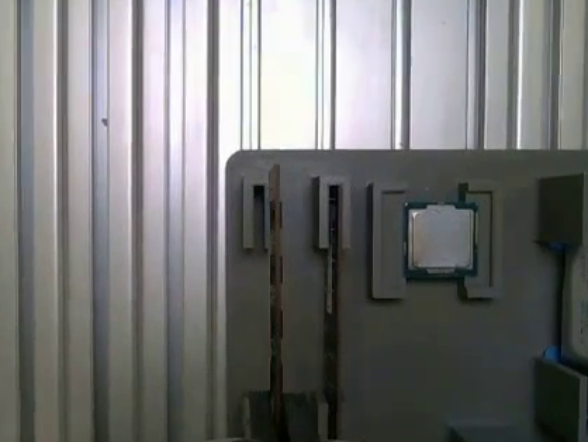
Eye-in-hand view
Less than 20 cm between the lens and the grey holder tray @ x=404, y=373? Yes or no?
No
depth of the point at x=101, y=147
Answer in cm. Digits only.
28.5
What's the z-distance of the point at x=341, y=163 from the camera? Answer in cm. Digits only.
28.7
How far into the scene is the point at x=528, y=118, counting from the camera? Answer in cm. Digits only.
30.3
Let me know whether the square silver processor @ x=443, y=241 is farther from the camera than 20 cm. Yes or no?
Yes
